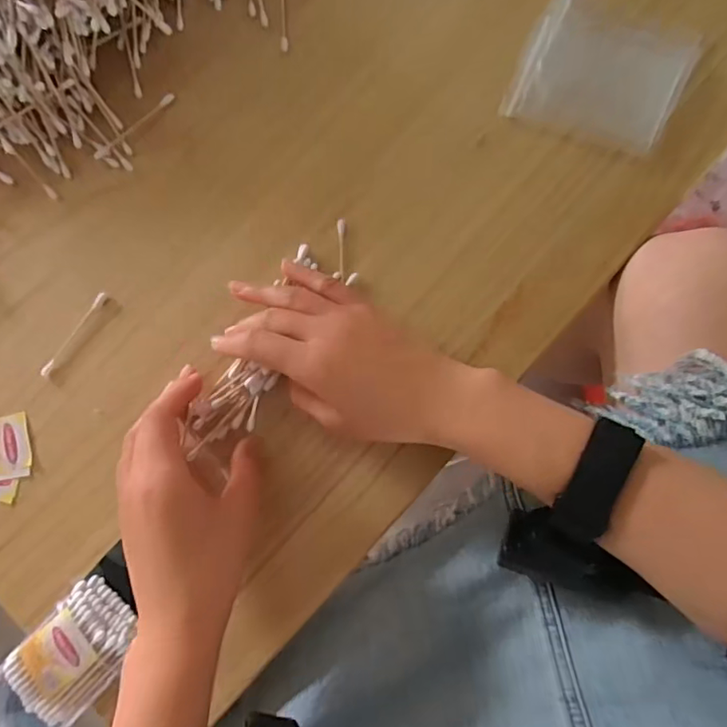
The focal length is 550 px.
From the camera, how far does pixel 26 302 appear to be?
40.7cm

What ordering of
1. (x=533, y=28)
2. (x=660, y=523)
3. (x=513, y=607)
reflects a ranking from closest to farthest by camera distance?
1. (x=660, y=523)
2. (x=513, y=607)
3. (x=533, y=28)

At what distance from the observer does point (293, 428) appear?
1.200ft

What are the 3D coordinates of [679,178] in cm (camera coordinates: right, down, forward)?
(20.8, -12.2, 36.7)

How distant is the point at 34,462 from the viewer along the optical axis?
0.386 m

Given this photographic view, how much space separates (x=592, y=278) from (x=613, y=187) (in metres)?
0.064

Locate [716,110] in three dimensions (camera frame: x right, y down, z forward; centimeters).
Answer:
(23.4, -16.7, 37.0)

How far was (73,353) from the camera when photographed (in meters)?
0.394

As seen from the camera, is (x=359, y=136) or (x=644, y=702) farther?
(x=359, y=136)

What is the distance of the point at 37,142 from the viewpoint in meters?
0.407

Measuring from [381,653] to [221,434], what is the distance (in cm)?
17.5

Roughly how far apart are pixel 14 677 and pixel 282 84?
44.4 cm

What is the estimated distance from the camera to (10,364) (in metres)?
0.400

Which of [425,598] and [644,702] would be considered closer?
[644,702]

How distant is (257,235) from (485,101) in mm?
182

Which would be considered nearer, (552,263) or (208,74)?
(552,263)

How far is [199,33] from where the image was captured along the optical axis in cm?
41.6

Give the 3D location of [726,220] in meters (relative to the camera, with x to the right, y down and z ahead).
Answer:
(0.493, -0.193, 0.755)

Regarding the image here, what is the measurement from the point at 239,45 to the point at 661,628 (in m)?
0.472

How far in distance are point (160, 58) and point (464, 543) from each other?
41.1cm

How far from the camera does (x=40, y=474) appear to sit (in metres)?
0.384

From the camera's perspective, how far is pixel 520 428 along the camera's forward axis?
28.7 centimetres

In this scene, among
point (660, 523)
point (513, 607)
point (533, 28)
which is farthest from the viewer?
point (533, 28)
